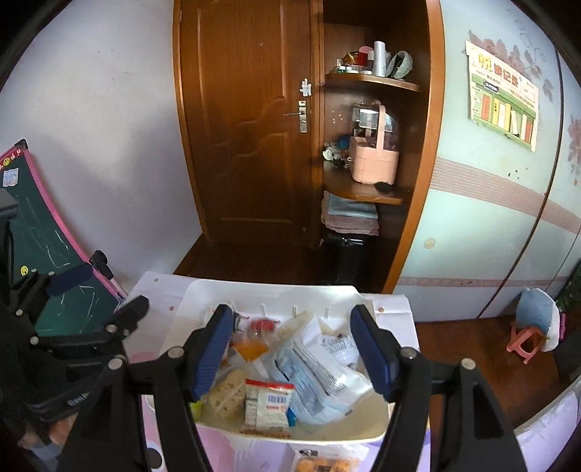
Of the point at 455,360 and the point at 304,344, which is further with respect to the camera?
the point at 455,360

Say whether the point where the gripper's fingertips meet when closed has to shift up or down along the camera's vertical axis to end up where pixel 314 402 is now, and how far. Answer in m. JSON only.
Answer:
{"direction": "down", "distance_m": 0.170}

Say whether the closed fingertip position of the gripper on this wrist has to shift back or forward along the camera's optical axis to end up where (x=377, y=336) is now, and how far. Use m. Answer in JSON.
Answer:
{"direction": "back", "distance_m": 0.039}

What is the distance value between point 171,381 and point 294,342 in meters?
0.243

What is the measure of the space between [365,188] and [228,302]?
0.652 metres

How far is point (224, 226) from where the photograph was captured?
5.399ft

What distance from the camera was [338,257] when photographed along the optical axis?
46.03 inches

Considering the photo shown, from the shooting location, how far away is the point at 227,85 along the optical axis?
100.1cm

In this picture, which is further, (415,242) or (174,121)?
(174,121)

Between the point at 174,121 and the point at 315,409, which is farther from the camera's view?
the point at 174,121

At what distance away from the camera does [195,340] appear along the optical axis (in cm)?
8.8

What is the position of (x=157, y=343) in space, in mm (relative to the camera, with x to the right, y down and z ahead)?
(-267, 186, 355)

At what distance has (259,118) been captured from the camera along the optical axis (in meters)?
1.125

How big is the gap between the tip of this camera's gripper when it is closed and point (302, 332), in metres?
0.176

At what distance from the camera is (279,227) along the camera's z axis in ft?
5.191

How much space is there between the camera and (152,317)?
0.403 meters

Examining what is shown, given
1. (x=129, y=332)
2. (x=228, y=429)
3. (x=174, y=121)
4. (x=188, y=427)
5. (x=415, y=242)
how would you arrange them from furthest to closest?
(x=174, y=121) → (x=415, y=242) → (x=228, y=429) → (x=129, y=332) → (x=188, y=427)

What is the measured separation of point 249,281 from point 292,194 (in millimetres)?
629

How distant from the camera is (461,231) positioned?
696 mm

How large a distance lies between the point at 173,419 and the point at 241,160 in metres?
1.436

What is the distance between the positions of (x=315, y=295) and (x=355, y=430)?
0.764 feet

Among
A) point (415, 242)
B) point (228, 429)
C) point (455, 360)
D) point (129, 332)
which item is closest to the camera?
point (129, 332)

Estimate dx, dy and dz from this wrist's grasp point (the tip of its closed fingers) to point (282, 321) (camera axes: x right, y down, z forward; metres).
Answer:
(-0.018, 0.099, 0.279)

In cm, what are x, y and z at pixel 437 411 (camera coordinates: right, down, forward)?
(70.9, 78.2, 68.2)

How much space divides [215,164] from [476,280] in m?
1.708

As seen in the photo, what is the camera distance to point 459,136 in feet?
1.597

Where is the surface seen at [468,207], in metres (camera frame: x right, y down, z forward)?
(0.666, -0.160, 0.626)
